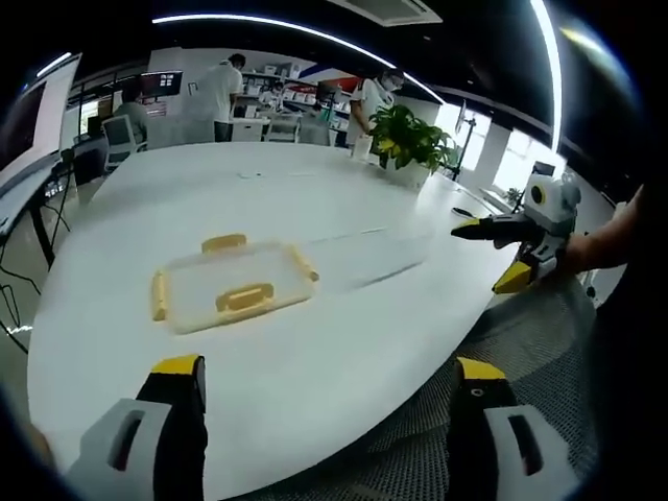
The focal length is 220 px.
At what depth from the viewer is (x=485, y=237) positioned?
0.823 feet

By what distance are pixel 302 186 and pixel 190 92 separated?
2745 mm

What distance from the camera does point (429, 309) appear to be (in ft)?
0.94

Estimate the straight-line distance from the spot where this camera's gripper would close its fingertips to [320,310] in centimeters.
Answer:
12.2

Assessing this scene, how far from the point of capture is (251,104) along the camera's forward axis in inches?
174.98

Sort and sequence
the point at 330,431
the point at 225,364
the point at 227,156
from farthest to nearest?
the point at 227,156 > the point at 225,364 > the point at 330,431

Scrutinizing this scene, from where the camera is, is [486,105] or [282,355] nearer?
[282,355]

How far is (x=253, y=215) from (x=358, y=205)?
263 millimetres

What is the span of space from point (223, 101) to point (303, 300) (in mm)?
2739

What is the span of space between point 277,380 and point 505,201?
4.52 meters

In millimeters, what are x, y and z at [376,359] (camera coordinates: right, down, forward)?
(46, 105, 209)

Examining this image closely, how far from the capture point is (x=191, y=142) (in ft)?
3.37

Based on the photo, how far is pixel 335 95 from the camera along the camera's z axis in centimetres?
376.3

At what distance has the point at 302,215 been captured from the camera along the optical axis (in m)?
0.42

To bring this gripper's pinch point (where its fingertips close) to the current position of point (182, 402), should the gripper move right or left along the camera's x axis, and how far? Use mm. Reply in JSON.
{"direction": "left", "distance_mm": 55}

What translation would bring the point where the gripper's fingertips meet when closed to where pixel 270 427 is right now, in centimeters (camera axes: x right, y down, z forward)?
(-4.5, 8.3, 0.8)

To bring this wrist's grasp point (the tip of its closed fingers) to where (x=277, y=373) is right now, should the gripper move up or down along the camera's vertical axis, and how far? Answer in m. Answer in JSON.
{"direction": "down", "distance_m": 0.052}

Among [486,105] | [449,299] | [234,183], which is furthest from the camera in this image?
[486,105]

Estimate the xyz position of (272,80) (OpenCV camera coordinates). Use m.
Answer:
(-1.556, -4.726, 4.345)

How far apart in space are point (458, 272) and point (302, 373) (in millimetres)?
360

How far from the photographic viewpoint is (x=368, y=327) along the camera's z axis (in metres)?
0.24

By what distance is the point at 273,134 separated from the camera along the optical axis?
9.420ft

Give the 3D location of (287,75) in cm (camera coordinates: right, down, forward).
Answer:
(-119.0, -496.2, 441.3)

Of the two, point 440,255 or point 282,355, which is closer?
point 282,355

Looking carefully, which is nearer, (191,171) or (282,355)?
(282,355)

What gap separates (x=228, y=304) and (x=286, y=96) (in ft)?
20.30

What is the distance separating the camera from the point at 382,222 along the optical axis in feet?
1.57
